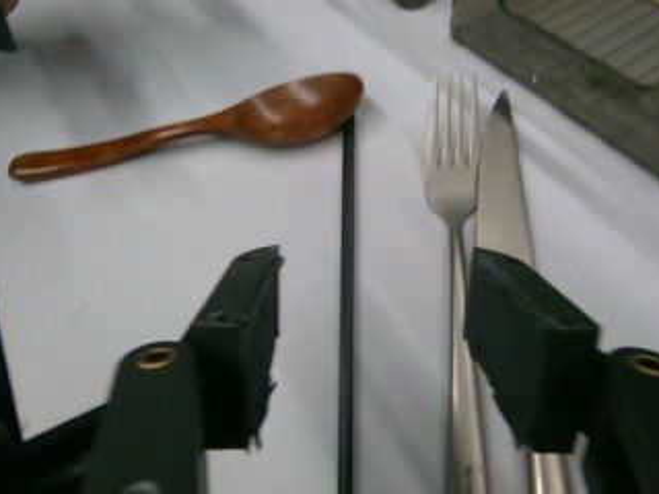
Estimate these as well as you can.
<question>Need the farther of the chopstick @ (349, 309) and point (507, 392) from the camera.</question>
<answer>the chopstick @ (349, 309)</answer>
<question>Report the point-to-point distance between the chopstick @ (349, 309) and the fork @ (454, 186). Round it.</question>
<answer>7cm</answer>
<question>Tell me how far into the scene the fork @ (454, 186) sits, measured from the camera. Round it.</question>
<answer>19cm</answer>
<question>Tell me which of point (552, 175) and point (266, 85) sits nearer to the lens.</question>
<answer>point (552, 175)</answer>
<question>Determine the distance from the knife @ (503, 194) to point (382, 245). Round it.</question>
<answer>5cm</answer>
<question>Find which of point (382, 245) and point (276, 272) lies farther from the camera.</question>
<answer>point (382, 245)</answer>
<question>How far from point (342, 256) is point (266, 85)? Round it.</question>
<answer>12cm</answer>
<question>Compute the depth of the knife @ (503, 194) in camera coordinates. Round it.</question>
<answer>18cm</answer>
